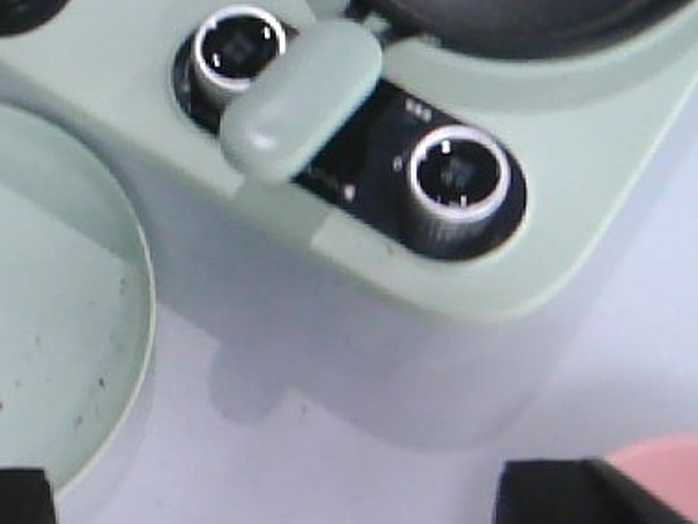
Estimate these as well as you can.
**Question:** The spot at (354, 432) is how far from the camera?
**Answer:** 0.353m.

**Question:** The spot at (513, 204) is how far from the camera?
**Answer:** 0.313m.

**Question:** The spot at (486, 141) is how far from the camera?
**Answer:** 0.299m.

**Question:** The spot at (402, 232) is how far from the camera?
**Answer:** 0.310m.

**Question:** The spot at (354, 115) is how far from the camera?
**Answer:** 0.321m.

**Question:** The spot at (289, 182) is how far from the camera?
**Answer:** 0.313m.

